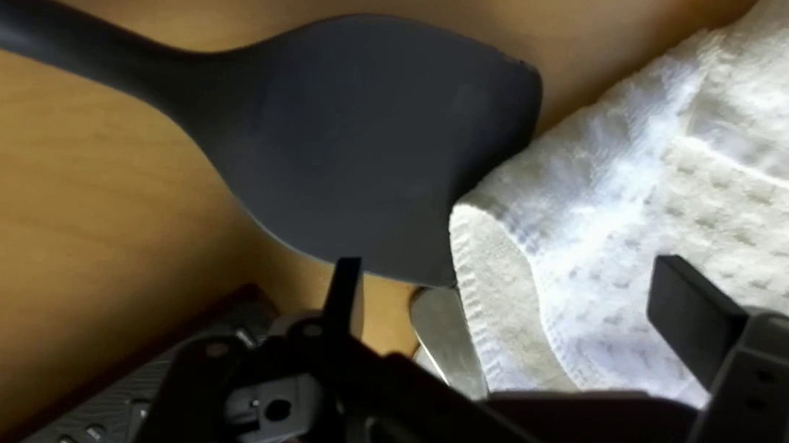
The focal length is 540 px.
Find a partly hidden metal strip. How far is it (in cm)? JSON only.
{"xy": [447, 329], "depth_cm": 22.3}
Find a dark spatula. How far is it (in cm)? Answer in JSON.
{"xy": [367, 140], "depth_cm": 16.9}
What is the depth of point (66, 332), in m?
0.187
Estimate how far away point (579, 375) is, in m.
0.231
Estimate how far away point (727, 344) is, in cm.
12.4
